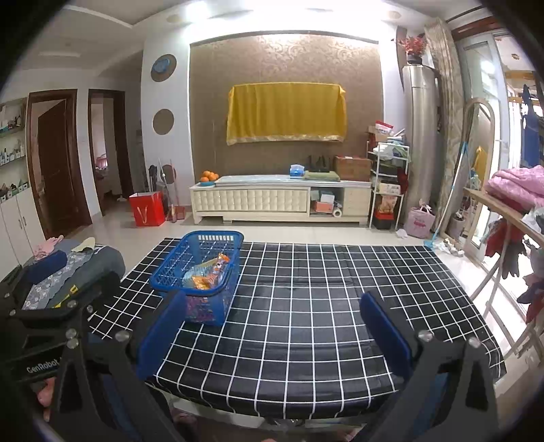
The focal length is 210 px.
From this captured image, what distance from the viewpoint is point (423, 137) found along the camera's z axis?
1.41 meters

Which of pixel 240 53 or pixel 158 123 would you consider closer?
pixel 240 53

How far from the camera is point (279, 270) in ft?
2.09

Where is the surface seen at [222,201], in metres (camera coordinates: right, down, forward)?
(-0.478, -0.281, 1.935)

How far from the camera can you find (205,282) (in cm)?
48.7

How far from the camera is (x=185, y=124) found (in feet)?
6.35

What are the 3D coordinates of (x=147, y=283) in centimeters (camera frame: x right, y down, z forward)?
(-39.9, 16.7, 56.1)

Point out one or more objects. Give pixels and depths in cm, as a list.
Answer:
- basket [163,272]: 44.1 cm
- table [323,306]: 49.0 cm

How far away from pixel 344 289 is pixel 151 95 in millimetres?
2717

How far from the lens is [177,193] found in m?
2.28

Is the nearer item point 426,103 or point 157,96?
point 426,103

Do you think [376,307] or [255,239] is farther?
[255,239]

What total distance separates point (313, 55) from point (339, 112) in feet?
2.34

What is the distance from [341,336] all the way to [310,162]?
1841 mm

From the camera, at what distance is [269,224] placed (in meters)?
1.98

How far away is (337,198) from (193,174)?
158.0 centimetres

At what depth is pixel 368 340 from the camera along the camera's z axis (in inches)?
14.89

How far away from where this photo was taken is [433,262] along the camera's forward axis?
1.992 feet
